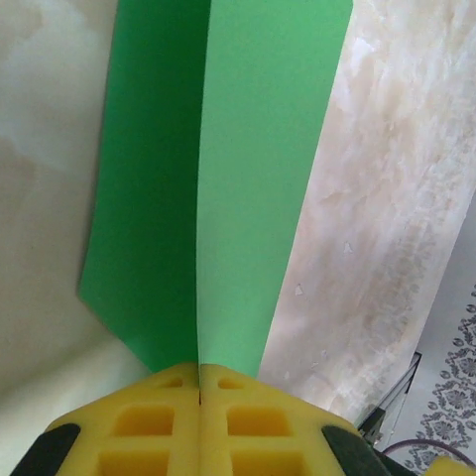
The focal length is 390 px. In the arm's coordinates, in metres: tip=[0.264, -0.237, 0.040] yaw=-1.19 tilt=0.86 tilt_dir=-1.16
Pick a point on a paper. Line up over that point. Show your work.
Paper: pixel (263, 178)
Where the gripper would land: (160, 357)
Gap right in the picture ≈ 0.057 m
Gap up in the picture ≈ 0.035 m
Picture right, in the arm's axes = (cos(yaw), sin(yaw)) = (cos(-1.19), sin(-1.19)) = (0.372, -0.928)
Picture up, in the arm's axes = (-sin(yaw), cos(yaw)) = (0.928, 0.372)
Move = gap right × picture right + gap up × picture up = 0.057 × (0.372, -0.928) + 0.035 × (0.928, 0.372) = (0.054, -0.040) m
Target = tip + move = (0.264, -0.237) + (0.054, -0.040) = (0.318, -0.277) m
Length of the move = √(0.054² + (-0.040)²) = 0.067 m
Already lined up (within 0.02 m)? 0.067 ≥ 0.02, so no
